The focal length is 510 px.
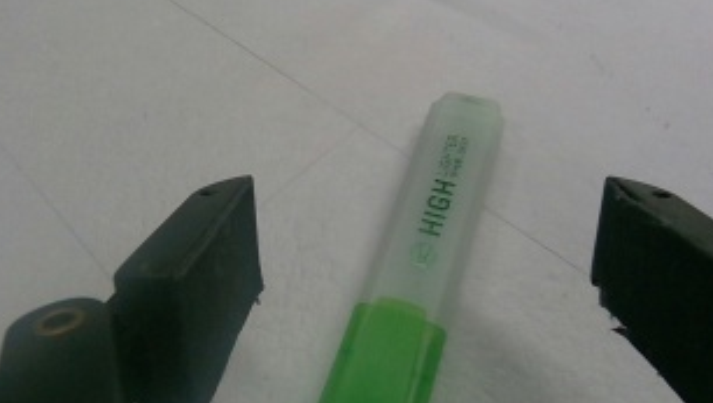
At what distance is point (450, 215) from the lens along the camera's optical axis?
0.14 meters

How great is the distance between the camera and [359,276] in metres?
0.15

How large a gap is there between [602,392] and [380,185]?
87 mm

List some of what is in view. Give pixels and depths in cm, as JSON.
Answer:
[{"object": "green highlighter", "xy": [427, 287], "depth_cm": 13.2}]

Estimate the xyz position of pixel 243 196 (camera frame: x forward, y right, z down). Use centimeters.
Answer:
(9.1, -2.0, -0.1)

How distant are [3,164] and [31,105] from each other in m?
0.03

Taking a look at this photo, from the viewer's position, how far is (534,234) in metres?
0.15

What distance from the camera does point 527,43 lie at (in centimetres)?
20.4

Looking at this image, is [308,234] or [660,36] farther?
[660,36]

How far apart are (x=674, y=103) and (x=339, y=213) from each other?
132mm

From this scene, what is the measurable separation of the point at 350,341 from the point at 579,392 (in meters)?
0.06

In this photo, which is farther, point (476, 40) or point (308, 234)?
point (476, 40)

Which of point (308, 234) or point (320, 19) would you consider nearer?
point (308, 234)

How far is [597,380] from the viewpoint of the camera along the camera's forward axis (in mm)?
130

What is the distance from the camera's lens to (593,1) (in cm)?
21.8

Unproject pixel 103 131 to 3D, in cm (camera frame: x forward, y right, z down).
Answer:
(18.8, -9.2, -2.6)

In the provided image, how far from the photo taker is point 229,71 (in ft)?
0.67

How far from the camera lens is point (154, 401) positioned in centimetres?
7.3
